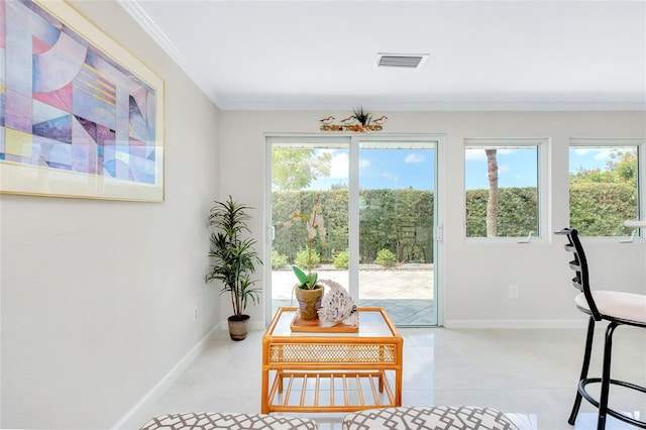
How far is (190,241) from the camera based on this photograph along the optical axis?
8.54 feet

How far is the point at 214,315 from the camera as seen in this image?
126 inches

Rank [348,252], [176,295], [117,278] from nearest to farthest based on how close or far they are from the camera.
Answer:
1. [117,278]
2. [176,295]
3. [348,252]

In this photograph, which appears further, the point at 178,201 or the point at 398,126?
the point at 398,126

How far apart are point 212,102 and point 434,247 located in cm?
276

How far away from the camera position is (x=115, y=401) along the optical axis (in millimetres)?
1677

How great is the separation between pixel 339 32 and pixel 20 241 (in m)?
1.94

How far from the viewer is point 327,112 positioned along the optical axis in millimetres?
3404

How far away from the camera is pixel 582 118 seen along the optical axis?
3.42 m

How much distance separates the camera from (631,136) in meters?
3.42

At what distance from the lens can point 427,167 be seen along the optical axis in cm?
352

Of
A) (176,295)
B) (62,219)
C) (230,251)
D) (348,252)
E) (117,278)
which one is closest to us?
(62,219)

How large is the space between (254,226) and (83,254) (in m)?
1.97

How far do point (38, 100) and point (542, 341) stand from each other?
398cm

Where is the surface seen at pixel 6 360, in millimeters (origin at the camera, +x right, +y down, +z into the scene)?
(-1104, 509, 1120)

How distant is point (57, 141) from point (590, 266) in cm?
449

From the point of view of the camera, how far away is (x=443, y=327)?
342 cm

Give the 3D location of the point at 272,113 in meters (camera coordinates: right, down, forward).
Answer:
(-0.54, -1.07, 3.40)

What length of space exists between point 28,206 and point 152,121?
97 cm

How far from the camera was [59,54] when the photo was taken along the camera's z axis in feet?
4.21

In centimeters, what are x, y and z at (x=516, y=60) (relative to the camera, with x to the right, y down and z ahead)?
(145, -116, 241)

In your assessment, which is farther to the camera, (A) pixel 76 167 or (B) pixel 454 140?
(B) pixel 454 140

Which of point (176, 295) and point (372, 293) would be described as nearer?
point (176, 295)
